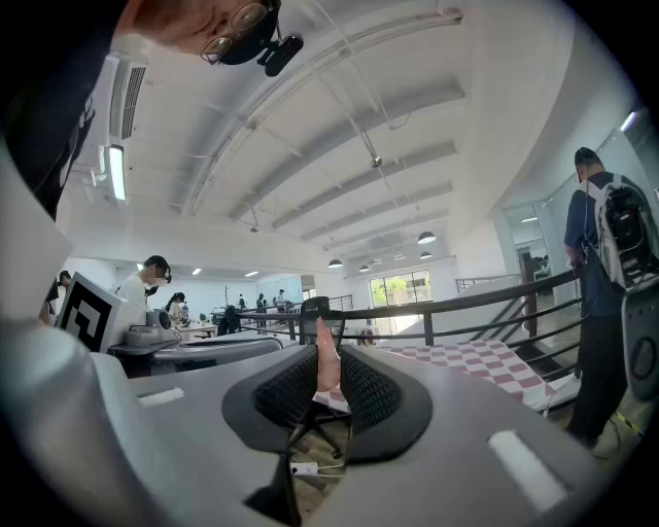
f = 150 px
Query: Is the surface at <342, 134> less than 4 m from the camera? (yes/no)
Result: Yes.
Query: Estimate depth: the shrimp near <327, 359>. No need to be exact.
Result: 0.1 m.
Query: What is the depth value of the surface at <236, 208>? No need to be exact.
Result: 3.5 m.
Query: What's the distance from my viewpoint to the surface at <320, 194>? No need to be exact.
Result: 3.9 m.
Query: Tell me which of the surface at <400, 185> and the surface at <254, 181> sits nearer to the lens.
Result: The surface at <254, 181>.
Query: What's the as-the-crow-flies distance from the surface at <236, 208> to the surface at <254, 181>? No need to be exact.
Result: 1.1 m.
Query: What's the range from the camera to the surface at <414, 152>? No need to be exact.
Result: 2.7 m.
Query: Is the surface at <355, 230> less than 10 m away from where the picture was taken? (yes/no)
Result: Yes.
